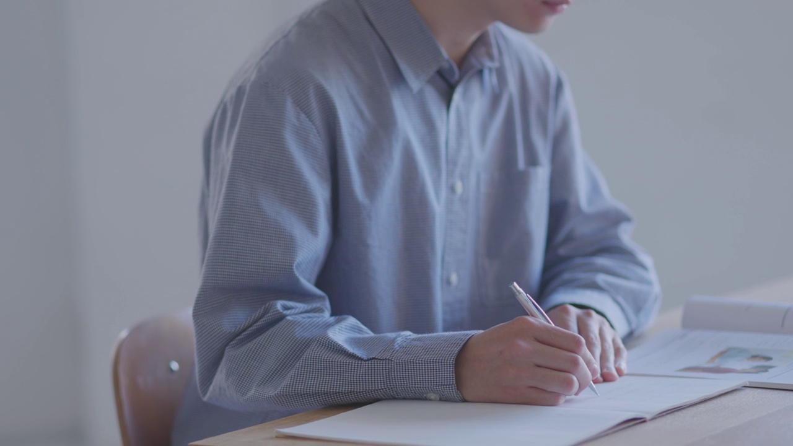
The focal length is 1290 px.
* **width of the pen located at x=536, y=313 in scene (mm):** 9
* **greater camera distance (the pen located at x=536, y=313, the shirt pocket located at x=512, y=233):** shirt pocket
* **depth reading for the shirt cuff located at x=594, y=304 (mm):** 1131
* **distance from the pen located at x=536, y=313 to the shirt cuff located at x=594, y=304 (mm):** 208
